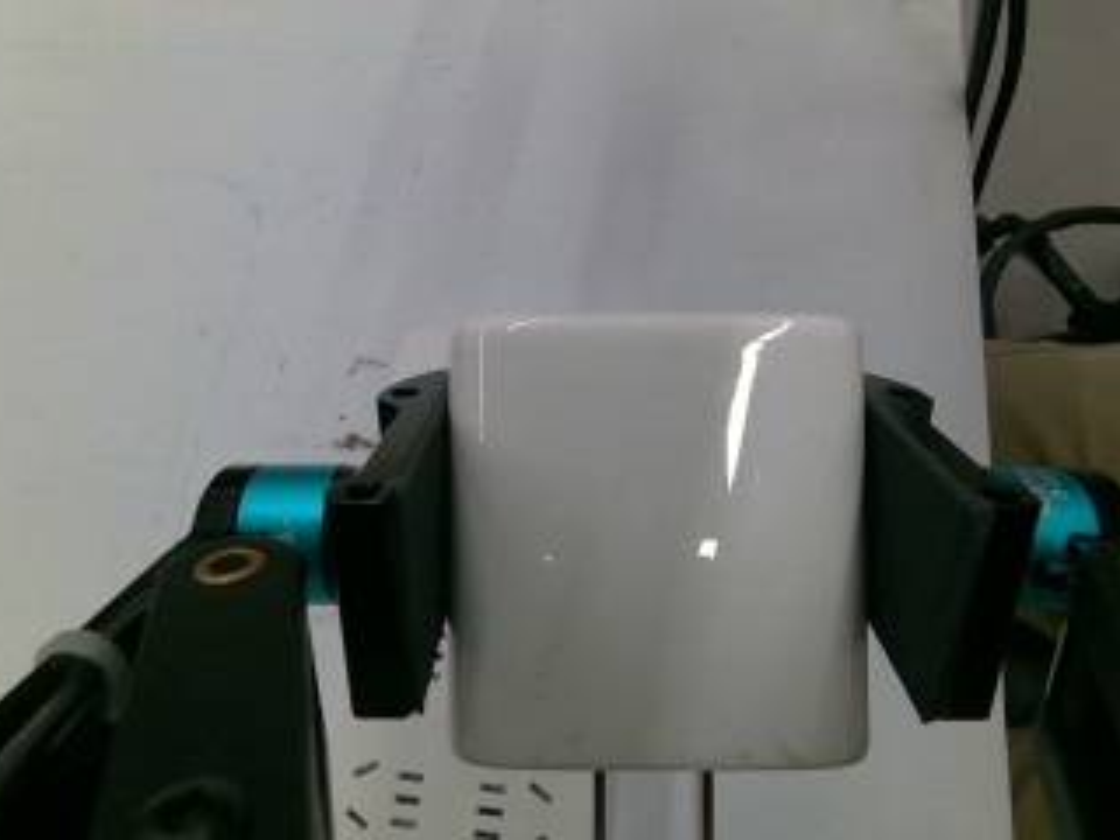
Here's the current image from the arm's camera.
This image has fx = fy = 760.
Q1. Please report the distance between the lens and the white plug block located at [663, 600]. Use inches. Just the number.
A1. 3.3

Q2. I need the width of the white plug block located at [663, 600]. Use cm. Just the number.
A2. 4.6

